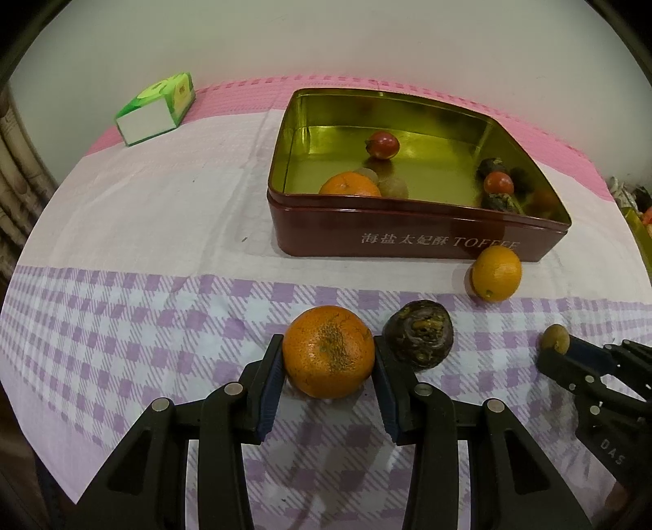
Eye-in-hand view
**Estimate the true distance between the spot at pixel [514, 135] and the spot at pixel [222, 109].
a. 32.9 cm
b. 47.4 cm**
b

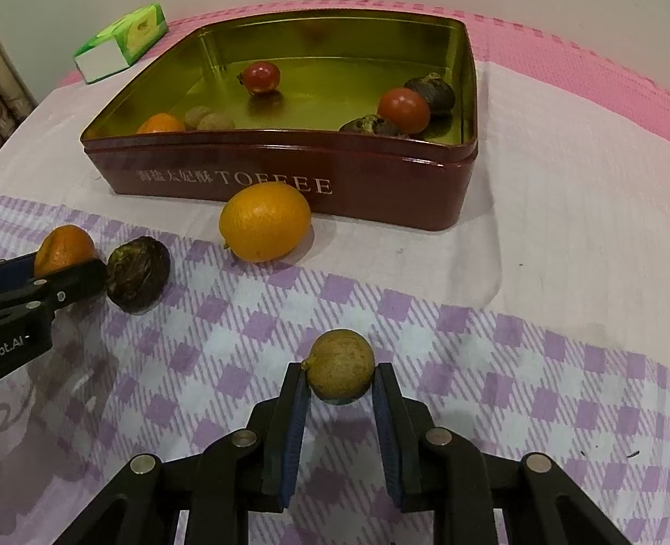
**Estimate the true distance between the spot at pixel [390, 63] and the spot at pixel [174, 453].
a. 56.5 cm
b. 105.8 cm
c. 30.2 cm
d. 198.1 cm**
c

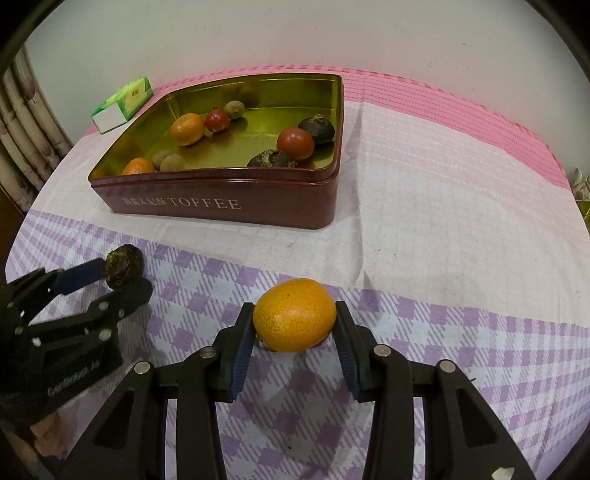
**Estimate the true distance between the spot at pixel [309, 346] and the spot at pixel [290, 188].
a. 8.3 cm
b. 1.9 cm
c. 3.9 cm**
a

